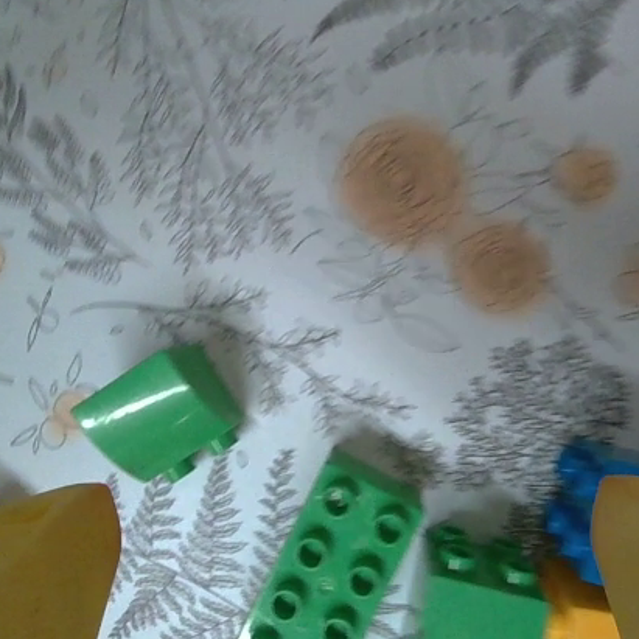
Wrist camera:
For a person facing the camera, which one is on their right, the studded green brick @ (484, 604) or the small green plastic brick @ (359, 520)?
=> the small green plastic brick
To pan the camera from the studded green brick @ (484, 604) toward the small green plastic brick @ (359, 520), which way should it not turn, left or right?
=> right
